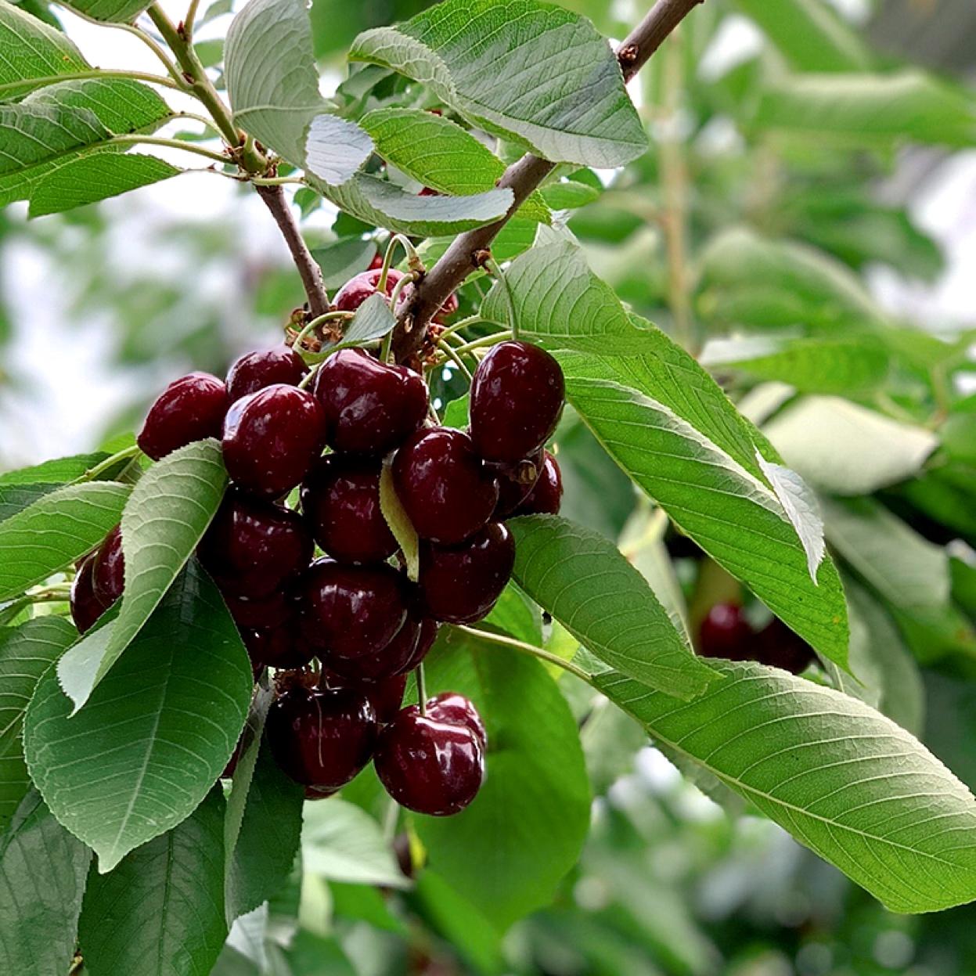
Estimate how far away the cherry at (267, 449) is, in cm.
85.5
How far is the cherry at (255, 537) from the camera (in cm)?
86.4
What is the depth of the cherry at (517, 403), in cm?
85.9
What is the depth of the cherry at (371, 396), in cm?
86.5
